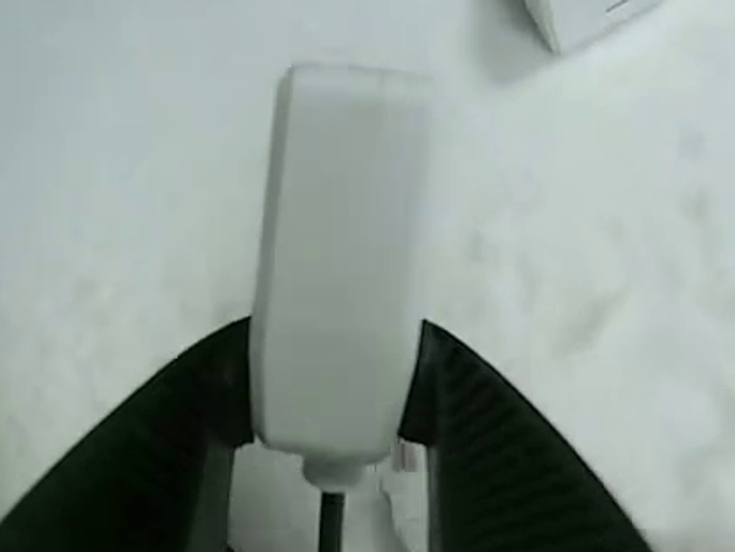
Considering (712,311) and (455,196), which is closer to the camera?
(712,311)

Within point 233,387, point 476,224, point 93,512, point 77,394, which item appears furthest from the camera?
point 77,394

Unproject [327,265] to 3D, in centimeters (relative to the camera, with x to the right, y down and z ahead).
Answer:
(-0.6, -0.2, 11.6)

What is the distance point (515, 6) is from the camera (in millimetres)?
253

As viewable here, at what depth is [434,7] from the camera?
0.268 m

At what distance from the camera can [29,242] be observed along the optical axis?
32.4 cm

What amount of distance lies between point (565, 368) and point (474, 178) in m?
0.064

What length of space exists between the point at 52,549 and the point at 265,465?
0.157m

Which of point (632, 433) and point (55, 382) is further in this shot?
point (55, 382)

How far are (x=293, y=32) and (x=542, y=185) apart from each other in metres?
0.119

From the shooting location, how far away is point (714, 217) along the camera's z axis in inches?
8.16

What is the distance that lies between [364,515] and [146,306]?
0.370ft

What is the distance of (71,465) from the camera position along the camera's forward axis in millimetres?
98

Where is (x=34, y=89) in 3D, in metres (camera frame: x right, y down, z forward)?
(-0.151, -0.085, 0.358)

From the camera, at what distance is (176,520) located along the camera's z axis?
90 mm

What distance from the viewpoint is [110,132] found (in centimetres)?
32.5

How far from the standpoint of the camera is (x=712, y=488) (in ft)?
0.617
